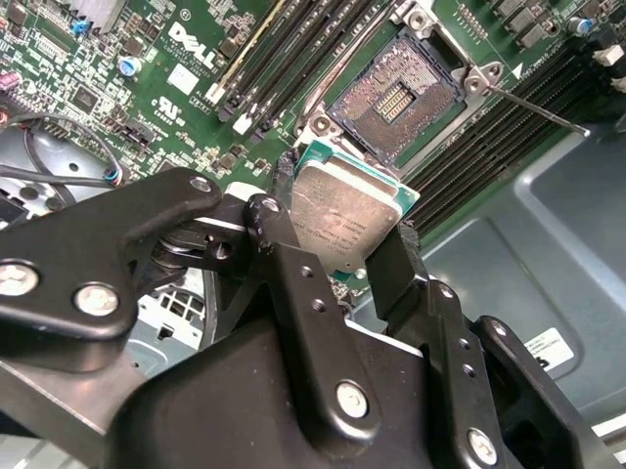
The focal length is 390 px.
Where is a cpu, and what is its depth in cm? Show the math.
Pixel: (337, 200)
Endpoints: (294, 175), (382, 240)
Size in pixels = sqrt((382 - 294)^2 + (240 - 175)^2) = 109 px
Real size: about 4.1 cm
Depth = focal length * real size / size in pixels = 390 * 4.1 / 109 = 14.7 cm
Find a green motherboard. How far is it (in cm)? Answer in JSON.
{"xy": [148, 59], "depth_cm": 20.3}
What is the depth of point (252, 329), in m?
0.08
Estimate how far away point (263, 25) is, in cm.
19.3
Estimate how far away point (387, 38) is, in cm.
19.7
